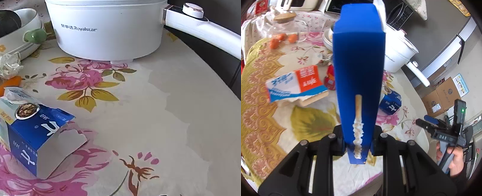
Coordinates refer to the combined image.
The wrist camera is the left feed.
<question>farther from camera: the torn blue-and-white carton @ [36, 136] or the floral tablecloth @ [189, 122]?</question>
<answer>The floral tablecloth.</answer>
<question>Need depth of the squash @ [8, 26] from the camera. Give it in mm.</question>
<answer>304 mm.</answer>
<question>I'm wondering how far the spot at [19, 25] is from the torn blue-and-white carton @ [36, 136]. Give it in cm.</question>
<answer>29.0 cm.</answer>
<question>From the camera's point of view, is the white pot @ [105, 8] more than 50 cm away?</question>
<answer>No.</answer>
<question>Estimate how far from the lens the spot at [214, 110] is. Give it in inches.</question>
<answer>10.4 in.</answer>
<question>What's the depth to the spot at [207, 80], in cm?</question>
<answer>31.5 cm.</answer>
